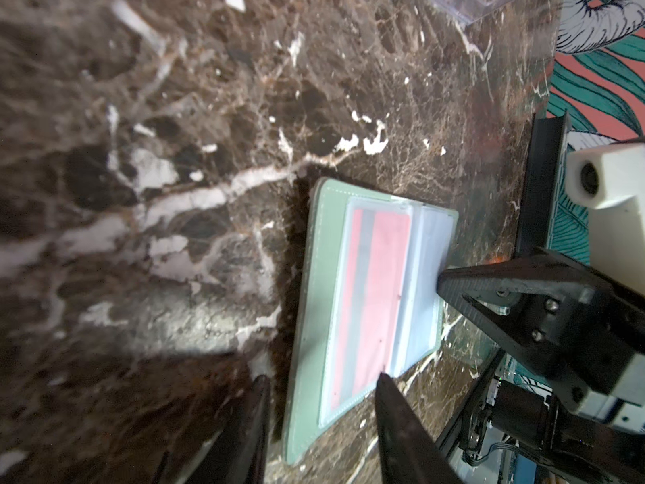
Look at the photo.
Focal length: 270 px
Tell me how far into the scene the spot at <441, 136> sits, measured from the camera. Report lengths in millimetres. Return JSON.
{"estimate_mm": 187}
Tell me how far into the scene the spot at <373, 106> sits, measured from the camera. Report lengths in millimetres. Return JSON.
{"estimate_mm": 127}
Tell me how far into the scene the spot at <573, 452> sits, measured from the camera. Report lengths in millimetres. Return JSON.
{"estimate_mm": 311}
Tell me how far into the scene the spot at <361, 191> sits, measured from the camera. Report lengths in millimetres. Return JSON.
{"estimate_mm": 115}
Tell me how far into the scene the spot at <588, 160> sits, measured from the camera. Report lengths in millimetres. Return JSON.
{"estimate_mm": 161}
